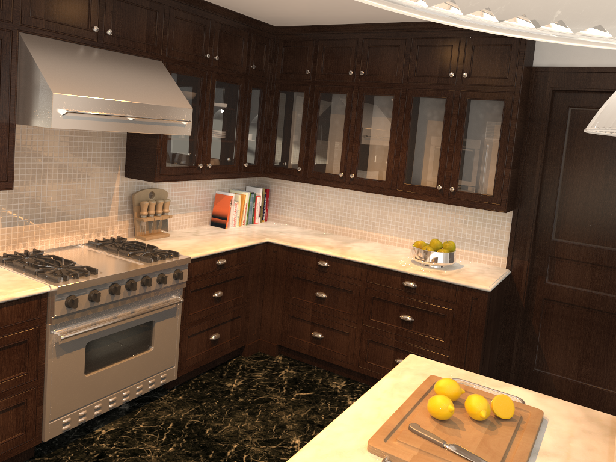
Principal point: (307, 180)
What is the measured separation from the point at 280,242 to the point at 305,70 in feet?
4.57

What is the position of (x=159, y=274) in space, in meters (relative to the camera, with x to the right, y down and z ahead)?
(-0.88, 0.55, 3.14)

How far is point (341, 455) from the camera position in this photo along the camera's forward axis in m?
1.43

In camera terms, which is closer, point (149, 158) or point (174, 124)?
point (174, 124)

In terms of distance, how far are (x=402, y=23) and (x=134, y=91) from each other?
6.38ft

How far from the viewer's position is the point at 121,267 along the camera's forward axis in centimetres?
299

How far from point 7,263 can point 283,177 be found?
2.15m

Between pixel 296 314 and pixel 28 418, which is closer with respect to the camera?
pixel 28 418

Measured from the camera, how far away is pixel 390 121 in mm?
3898

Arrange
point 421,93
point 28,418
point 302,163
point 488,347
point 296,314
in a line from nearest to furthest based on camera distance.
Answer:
point 28,418 → point 488,347 → point 421,93 → point 296,314 → point 302,163

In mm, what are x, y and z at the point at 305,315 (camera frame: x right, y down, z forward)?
(-20, 1010, 3983)

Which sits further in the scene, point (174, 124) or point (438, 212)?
point (438, 212)

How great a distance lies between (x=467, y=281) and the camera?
3333 mm

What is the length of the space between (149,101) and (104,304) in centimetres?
114

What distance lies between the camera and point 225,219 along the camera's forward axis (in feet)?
14.2

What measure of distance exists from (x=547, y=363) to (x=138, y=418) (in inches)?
109

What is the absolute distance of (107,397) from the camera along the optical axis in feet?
9.74

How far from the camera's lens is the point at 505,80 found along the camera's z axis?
3.46 meters

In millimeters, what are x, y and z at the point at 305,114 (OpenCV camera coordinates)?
(-22, -533, 4276)

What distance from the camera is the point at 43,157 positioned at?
3128 mm

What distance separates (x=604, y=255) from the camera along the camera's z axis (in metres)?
3.54

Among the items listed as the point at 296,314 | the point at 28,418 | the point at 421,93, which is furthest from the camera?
the point at 296,314

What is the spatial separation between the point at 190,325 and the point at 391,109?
6.76 feet
